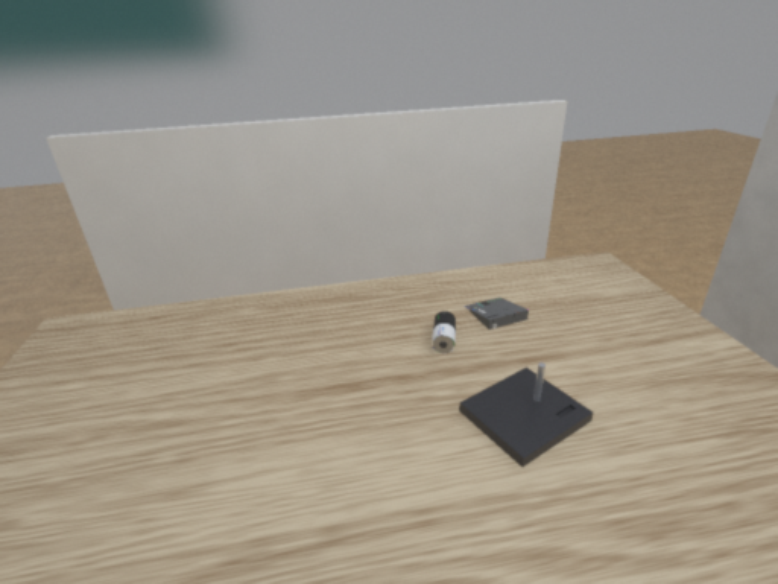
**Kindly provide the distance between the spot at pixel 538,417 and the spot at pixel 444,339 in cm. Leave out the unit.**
13.4

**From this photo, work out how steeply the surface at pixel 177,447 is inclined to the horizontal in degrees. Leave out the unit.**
0

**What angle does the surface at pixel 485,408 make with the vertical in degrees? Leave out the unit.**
90

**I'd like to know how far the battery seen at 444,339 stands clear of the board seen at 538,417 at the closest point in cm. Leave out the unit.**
7.1

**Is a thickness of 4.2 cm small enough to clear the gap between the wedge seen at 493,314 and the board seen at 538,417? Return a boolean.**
True

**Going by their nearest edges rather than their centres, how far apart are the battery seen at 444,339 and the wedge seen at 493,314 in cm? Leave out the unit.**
3.6

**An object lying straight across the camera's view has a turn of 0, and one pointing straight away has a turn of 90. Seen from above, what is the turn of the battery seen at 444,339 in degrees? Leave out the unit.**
82

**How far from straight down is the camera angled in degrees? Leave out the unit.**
60

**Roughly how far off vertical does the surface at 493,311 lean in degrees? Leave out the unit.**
78

